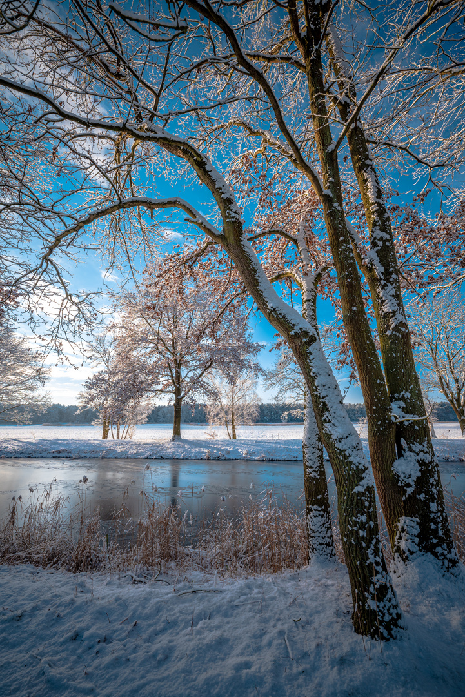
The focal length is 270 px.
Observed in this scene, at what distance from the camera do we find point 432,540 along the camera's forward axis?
2562 millimetres

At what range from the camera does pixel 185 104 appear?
12.0 ft

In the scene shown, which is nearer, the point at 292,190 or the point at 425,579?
the point at 425,579

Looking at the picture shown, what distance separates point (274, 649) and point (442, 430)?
33.7 meters

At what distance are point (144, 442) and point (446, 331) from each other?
1872cm

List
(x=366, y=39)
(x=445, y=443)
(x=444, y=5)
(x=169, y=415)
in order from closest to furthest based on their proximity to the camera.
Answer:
(x=444, y=5), (x=366, y=39), (x=445, y=443), (x=169, y=415)

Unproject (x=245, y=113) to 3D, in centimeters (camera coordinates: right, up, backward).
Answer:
(20, 357, -413)

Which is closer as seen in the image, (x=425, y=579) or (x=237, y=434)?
(x=425, y=579)

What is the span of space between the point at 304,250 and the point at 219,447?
1295 centimetres

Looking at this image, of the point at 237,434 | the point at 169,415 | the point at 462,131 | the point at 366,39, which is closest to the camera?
the point at 366,39

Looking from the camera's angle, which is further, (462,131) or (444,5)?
(462,131)

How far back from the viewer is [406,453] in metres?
2.77

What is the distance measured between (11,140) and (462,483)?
539 inches

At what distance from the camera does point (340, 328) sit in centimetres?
539

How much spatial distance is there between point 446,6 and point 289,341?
3137mm

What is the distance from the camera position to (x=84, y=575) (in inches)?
120

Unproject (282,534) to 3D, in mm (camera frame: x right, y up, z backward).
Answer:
(748, -2765, -4027)

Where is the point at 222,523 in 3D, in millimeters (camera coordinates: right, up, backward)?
(-174, -3143, -4883)

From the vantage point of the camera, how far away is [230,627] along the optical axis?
6.95 feet

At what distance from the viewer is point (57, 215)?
3.31m

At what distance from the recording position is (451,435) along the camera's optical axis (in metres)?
21.3

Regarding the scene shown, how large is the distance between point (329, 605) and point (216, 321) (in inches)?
166

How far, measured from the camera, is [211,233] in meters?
3.11
